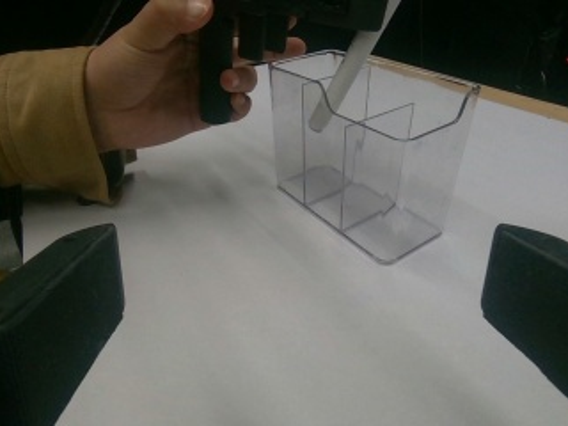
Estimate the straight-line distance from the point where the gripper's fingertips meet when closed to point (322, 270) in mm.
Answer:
139

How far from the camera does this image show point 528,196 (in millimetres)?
306

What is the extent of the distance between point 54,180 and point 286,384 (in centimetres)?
23.9

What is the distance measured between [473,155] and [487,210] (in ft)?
0.28

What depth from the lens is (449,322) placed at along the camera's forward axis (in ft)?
0.69

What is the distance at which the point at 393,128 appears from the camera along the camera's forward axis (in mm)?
253

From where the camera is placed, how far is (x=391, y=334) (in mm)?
206

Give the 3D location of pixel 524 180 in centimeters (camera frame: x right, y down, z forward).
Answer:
(19.5, -2.7, 32.5)

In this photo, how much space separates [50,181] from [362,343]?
0.26 meters

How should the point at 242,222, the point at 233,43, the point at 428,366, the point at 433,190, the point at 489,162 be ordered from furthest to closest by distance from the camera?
the point at 489,162, the point at 242,222, the point at 233,43, the point at 433,190, the point at 428,366

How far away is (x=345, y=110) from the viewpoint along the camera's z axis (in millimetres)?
283

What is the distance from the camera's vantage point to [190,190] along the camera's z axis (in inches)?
13.03

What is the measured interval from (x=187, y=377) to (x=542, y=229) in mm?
249

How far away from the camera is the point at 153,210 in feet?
1.01

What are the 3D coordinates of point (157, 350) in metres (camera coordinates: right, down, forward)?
(-0.068, 0.073, 0.200)

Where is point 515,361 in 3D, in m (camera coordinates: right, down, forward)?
(0.112, 0.072, 0.192)

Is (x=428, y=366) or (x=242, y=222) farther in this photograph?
(x=242, y=222)

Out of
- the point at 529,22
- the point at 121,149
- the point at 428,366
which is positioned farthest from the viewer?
the point at 529,22

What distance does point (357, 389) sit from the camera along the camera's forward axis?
0.596ft

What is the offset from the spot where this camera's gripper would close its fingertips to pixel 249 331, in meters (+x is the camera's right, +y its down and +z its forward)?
(-0.021, 0.056, 0.097)

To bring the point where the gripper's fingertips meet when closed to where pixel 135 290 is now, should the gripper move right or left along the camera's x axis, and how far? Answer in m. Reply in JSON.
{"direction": "left", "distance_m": 0.095}

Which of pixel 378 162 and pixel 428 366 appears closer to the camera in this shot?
pixel 428 366

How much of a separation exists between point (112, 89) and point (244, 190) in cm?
12.8

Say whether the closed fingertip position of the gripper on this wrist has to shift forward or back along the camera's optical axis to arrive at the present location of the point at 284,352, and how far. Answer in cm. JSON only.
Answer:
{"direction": "forward", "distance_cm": 8.6}

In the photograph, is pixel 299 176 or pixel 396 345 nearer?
pixel 396 345

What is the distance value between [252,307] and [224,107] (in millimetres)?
144

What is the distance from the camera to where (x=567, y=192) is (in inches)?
12.13
